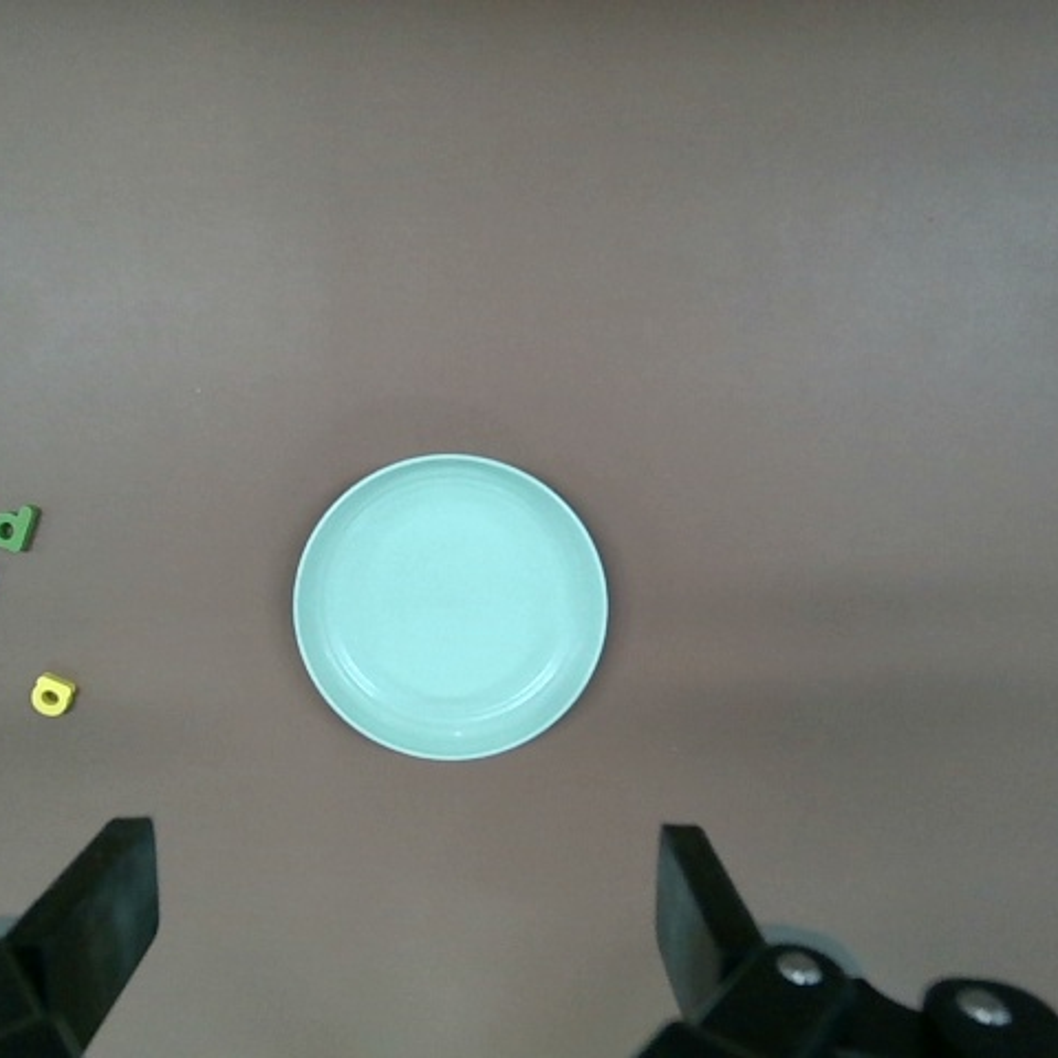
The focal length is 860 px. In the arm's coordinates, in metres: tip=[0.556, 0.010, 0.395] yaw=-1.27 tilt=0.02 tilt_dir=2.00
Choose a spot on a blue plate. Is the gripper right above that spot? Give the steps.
Blue plate: pixel (452, 585)
Where the gripper would land: (458, 553)
Offset right in the picture ≈ -0.004 m
Offset up in the picture ≈ -0.021 m
Picture right, in the arm's axes = (cos(yaw), sin(yaw)) = (cos(-1.27), sin(-1.27)) = (0.296, -0.955)
Picture up, in the arm's axes = (-sin(yaw), cos(yaw)) = (0.955, 0.296)
Move = offset right × picture right + offset up × picture up = -0.004 × (0.296, -0.955) + (-0.021) × (0.955, 0.296) = (-0.021, -0.002) m
Target = tip + move = (0.556, 0.010) + (-0.021, -0.002) = (0.535, 0.008) m
Distance to move = √((-0.021)² + (-0.002)²) = 0.021 m
Lined up (within 0.02 m)? 0.021 ≥ 0.02, so no
